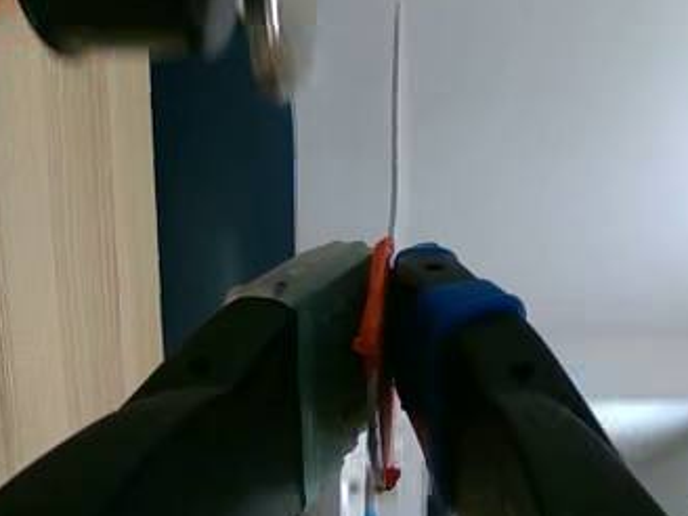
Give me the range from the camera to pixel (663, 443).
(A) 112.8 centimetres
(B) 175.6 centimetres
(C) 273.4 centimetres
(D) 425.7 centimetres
(C) 273.4 centimetres
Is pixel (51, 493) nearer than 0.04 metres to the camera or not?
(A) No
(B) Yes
(A) No
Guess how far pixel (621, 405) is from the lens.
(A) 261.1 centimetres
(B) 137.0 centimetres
(A) 261.1 centimetres
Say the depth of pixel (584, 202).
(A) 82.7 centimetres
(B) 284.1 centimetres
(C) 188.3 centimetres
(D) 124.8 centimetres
(C) 188.3 centimetres
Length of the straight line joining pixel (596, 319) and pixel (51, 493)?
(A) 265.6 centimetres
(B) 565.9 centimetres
(A) 265.6 centimetres
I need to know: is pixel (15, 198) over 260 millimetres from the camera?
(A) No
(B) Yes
(B) Yes
